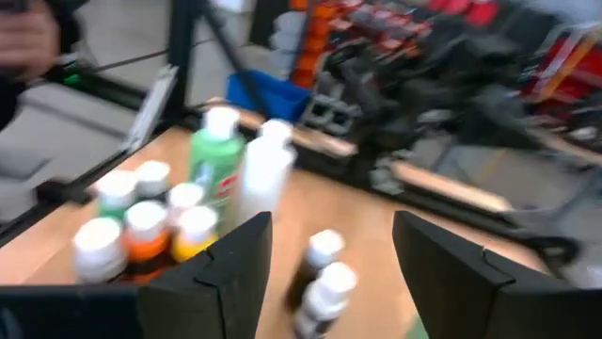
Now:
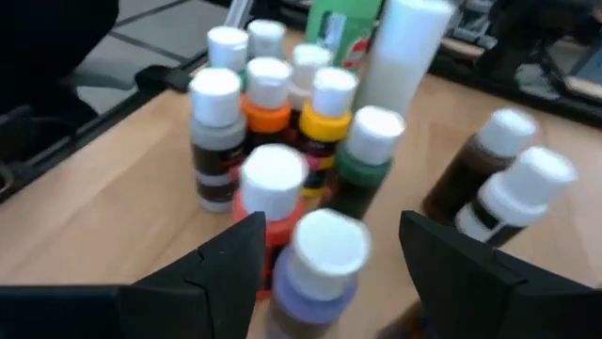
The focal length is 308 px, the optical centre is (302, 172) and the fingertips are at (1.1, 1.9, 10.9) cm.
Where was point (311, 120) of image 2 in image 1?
[181, 248]
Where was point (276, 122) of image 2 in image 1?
[153, 251]
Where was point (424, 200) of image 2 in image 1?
[283, 295]
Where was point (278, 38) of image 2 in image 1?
[163, 178]
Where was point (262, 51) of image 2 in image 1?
[148, 190]
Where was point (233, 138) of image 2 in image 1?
[114, 271]
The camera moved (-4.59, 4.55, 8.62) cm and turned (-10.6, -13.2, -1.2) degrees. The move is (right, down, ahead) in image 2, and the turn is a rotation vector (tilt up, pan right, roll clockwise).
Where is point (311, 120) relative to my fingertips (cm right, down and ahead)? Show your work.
Same point in image 1: (181, 248)
Lens distortion: small
Corrected for the turn = (181, 248) rotated by (10.6, 13.2, 1.2) degrees = (259, 185)
Disparity in y = 185 - 120 = 65 px
Pixels from centre = 185 - 172 = 13 px
Depth = (focal length * move down - pixels from centre * move ahead) / disparity = (308 * 4.55 - 13 * 8.62) / 65 = (1401.4 - 112.06) / 65 = 1289.34 / 65 = 19.8 cm
Right of the camera = (x - centre x) * depth / focal length = (311 - 302) * 19.8 / 308 = 0.6 cm
Down from the camera = (y - centre y) * depth / focal length = (120 - 172) * 19.8 / 308 = -3.3 cm
From the fingertips = (right, down, depth) - fingertips = (0.6, -3.3, 19.8) - (1.1, 1.9, 10.9) = (-0.5, -5.2, 8.9) cm
Between the fingers? no
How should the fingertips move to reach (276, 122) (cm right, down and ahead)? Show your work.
Same point in image 1: (153, 251)
Lens distortion: small
Corrected for the turn = (153, 251) rotated by (10.6, 13.2, 1.2) degrees = (235, 186)
Disparity in y = 186 - 122 = 64 px
Pixels from centre = 186 - 172 = 14 px
Depth = (focal length * move down - pixels from centre * move ahead) / disparity = (308 * 4.55 - 14 * 8.62) / 64 = (1401.4 - 120.68) / 64 = 1280.72 / 64 = 20.0 cm
Right of the camera = (x - centre x) * depth / focal length = (276 - 302) * 20.0 / 308 = -1.7 cm
Down from the camera = (y - centre y) * depth / focal length = (122 - 172) * 20.0 / 308 = -3.2 cm
From the fingertips = (right, down, depth) - fingertips = (-1.7, -3.2, 20.0) - (1.1, 1.9, 10.9) = (-2.8, -5.1, 9.1) cm
Between the fingers? no
